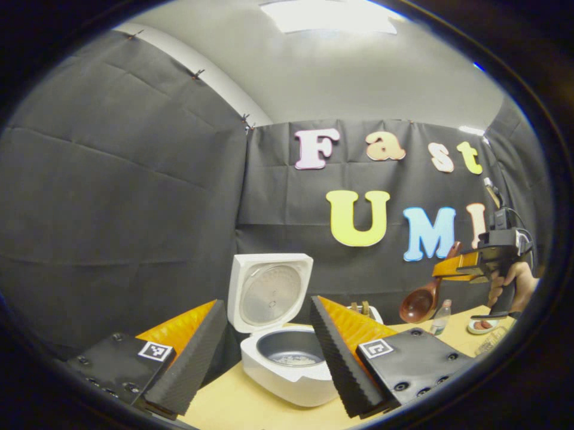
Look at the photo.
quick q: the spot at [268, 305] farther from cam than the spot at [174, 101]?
Nope.

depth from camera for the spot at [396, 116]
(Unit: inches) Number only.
84.2

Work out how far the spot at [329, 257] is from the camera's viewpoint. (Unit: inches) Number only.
38.4

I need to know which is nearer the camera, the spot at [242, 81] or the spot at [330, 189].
spot at [330, 189]

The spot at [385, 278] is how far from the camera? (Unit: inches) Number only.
34.0

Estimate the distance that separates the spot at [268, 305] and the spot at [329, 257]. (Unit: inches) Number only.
21.8

